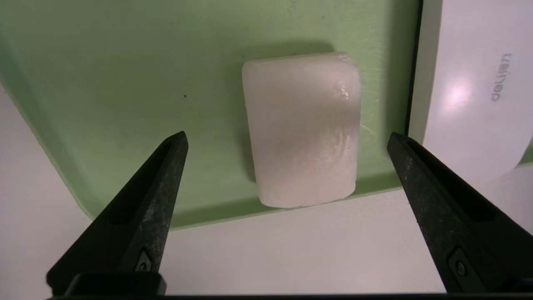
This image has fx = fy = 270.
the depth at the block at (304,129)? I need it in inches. 5.6 inches
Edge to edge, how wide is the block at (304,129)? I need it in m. 0.059 meters
